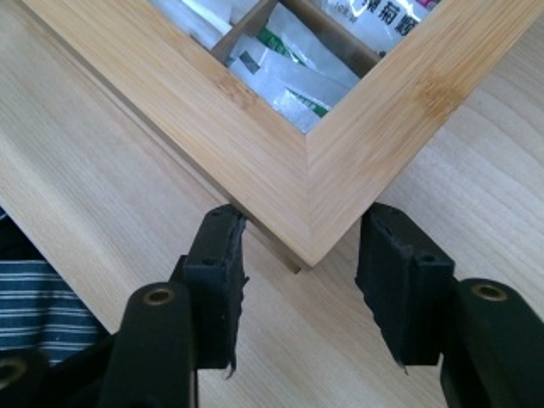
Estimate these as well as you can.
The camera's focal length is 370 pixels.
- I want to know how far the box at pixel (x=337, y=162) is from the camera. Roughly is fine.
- 9 cm.
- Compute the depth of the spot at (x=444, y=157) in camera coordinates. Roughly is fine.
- 21 cm.
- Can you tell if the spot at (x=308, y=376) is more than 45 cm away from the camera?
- No.
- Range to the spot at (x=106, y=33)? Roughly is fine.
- 10 cm.
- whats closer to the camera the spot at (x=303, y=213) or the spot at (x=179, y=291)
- The spot at (x=179, y=291).
